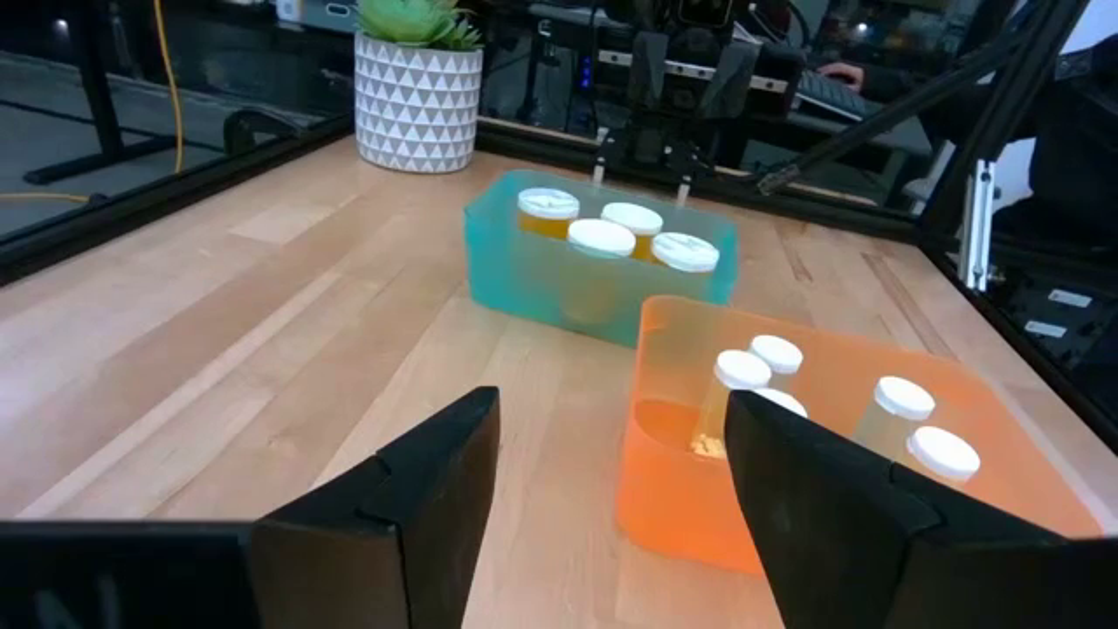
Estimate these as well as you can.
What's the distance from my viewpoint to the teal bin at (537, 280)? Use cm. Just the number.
37.9
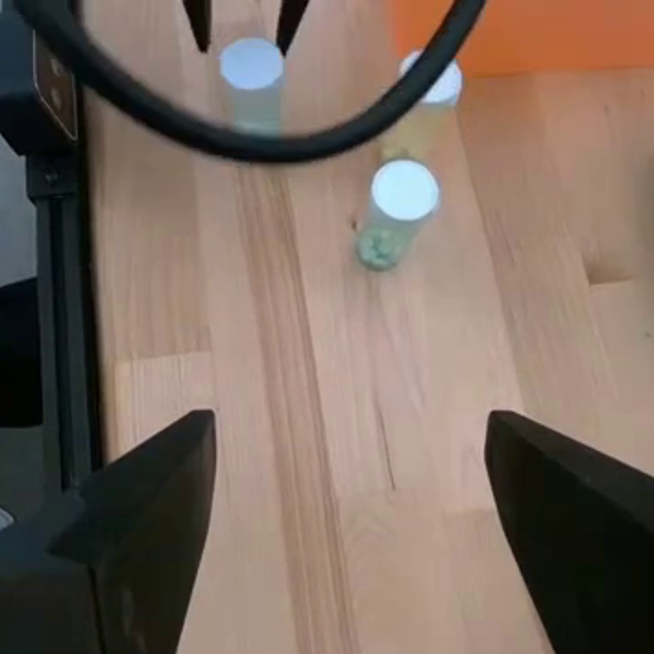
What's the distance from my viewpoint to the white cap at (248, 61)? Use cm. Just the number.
25.2
